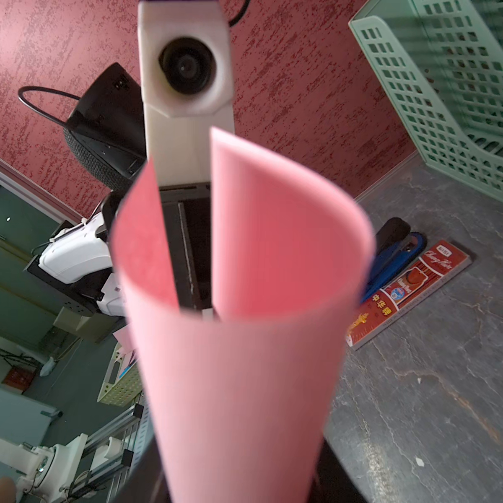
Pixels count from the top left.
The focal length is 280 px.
L/R offset to the red box at x=441, y=263 from the tips?
Right by 28 centimetres.
How far is the red box at x=441, y=263 beyond where the jaws currently end, along the gripper axis?
28 centimetres.
